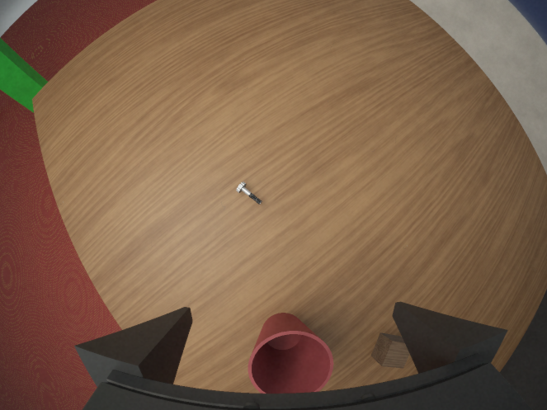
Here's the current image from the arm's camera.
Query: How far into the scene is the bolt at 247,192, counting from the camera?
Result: Its depth is about 28.8 cm.
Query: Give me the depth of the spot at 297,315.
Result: Close to 27.6 cm.
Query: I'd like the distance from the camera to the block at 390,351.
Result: 23.7 cm.
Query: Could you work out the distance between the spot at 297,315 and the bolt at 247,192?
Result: About 16.0 cm apart.
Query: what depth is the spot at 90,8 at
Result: That's 118.0 cm.
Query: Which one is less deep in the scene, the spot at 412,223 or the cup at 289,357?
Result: Closer: the cup at 289,357
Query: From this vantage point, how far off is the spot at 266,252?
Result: Roughly 28.8 cm from the viewpoint.
